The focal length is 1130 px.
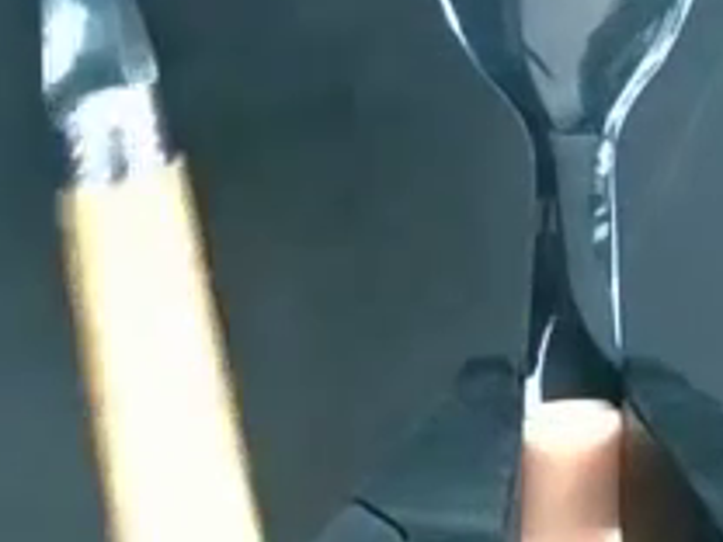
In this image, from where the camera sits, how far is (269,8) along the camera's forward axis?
0.145 m

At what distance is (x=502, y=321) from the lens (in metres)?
0.164

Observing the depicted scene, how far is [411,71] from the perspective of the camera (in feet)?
0.492

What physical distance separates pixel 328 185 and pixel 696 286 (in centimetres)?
5.9

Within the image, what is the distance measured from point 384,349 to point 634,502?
0.234ft

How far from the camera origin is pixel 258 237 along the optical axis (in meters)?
0.154

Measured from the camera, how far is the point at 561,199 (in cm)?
9.6

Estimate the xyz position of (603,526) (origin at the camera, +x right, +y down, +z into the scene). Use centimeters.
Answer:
(2.1, 2.2, 9.9)

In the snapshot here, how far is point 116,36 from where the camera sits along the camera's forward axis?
0.462 ft

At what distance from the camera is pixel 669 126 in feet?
0.520

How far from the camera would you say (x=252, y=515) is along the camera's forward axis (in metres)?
0.165

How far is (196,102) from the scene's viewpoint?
14.7cm

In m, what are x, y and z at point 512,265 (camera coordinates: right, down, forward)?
(0.022, -0.001, 0.161)

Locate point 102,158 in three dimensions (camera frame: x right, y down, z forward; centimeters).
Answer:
(-3.2, -1.4, 14.3)

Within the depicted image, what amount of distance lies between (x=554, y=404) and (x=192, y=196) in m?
0.069

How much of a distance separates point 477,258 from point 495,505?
0.286ft
